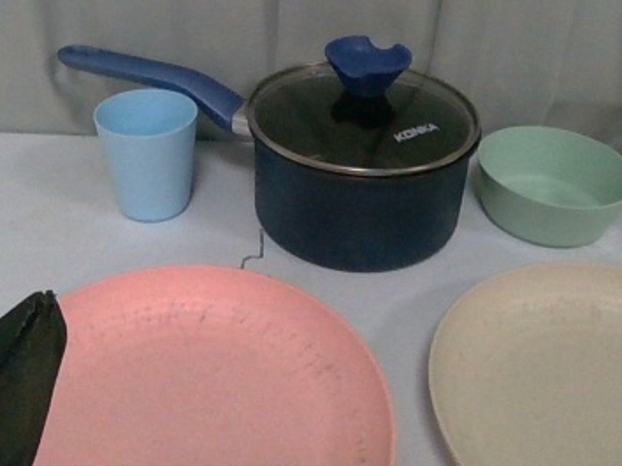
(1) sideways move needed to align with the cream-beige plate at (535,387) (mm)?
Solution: Looks like 146 mm right.
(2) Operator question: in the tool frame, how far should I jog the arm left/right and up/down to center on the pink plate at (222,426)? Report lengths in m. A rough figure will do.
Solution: It's 0.03 m left and 0.25 m down in the gripper's frame.
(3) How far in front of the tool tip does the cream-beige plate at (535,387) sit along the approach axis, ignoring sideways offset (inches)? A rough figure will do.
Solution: 8 in from the fingertips.
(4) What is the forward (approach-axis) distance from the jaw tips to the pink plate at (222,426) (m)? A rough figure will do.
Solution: Roughly 0.18 m.
